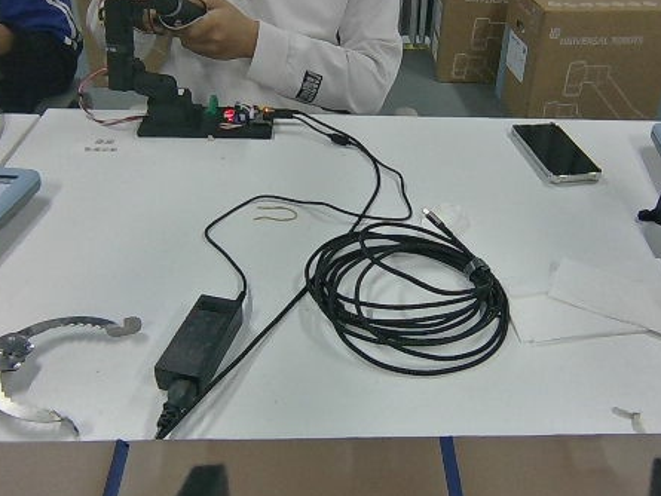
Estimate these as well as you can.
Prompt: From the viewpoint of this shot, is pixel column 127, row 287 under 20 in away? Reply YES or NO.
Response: NO

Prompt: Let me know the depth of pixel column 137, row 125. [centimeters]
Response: 107.0 cm

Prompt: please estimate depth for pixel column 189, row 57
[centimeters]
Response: 122.8 cm

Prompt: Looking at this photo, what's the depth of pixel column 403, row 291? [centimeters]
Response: 76.1 cm

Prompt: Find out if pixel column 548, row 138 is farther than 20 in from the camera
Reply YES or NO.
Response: YES

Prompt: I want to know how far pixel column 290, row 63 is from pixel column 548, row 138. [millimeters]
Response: 490 mm

